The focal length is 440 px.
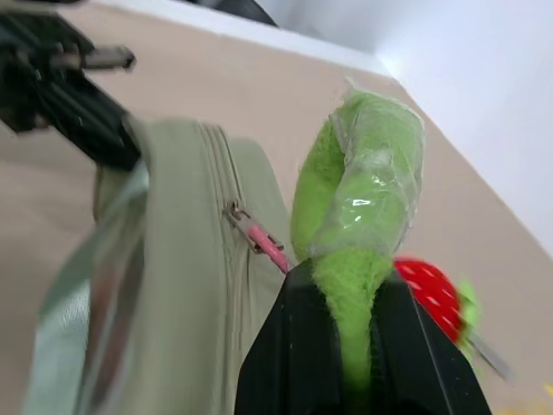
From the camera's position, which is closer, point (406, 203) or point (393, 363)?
point (393, 363)

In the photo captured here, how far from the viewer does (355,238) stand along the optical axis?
3.10 inches

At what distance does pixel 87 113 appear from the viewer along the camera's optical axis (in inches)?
9.15

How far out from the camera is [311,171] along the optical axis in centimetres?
11.8

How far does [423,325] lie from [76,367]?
16.4 cm

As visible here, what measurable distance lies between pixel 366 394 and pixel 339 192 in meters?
0.042

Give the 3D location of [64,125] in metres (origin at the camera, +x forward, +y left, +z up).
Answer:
(0.235, 0.111, 0.043)

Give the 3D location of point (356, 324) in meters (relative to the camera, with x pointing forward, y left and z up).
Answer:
(0.066, -0.012, -0.018)

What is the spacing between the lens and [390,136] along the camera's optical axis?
101 millimetres

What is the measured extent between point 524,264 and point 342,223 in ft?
1.857

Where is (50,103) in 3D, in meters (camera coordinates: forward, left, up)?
(0.232, 0.116, 0.054)

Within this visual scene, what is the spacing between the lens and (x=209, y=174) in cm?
17.8

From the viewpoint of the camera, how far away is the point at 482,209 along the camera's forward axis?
0.626m

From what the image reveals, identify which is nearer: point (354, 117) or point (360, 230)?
point (360, 230)

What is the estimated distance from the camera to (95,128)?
0.758 feet

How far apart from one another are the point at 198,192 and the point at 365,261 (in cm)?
11.2

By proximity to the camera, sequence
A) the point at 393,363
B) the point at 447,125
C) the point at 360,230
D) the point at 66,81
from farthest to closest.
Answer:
the point at 447,125 > the point at 66,81 > the point at 360,230 > the point at 393,363

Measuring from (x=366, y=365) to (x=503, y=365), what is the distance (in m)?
0.399

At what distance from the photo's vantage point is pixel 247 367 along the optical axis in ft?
0.208

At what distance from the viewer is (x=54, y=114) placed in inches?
9.21

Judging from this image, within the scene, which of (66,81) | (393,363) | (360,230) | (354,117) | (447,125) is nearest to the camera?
(393,363)

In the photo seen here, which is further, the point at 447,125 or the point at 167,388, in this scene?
the point at 447,125

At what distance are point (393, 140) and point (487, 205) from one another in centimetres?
61.3
